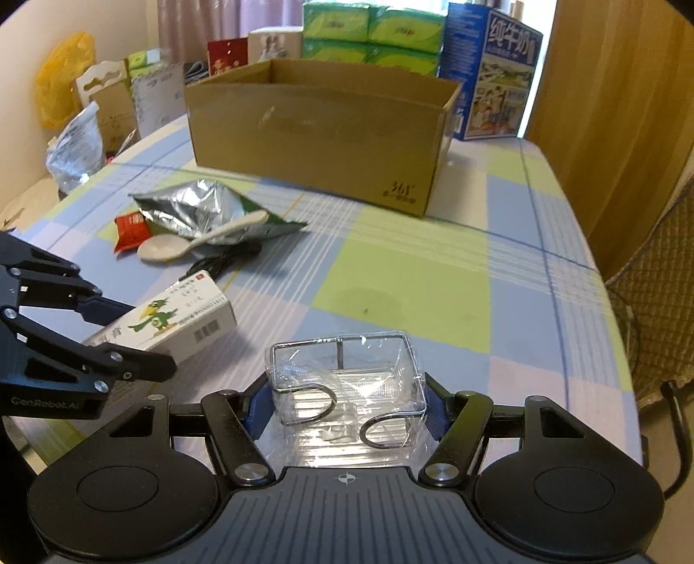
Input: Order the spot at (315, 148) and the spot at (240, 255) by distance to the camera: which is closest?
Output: the spot at (240, 255)
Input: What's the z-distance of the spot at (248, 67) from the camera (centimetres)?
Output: 39.6 cm
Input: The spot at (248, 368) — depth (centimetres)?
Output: 21.2 cm
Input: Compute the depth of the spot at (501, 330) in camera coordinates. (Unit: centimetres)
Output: 24.6 cm
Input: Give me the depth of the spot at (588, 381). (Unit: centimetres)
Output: 21.2 cm
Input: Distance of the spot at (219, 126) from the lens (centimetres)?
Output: 34.4 cm
